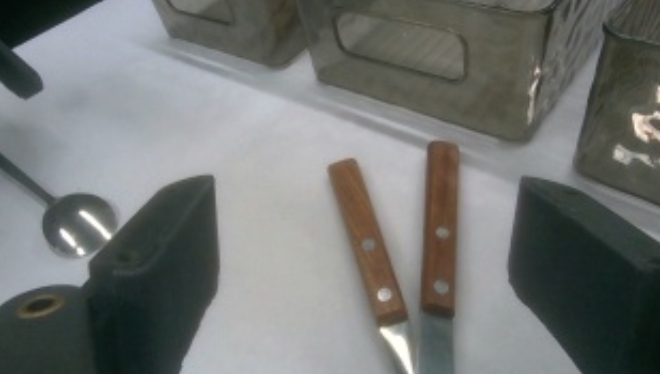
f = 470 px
(1) Could you check which is nearer to the camera, point (558, 63) or point (171, 9)?
Solution: Point (558, 63).
(2) Estimate, in the real 3D scene, the distance from point (90, 248) to point (171, 9). Answer in meters.
Solution: 0.219 meters.
(3) Would you say point (133, 45) is behind point (90, 248), depth-wise, from the camera's view?
Solution: Yes.
(4) How far away does point (481, 95) sit from the point where this was shot (meters)?
Solution: 0.236 meters.
(5) What depth does the camera see point (112, 148) at (meters)?
Solution: 0.317 meters.
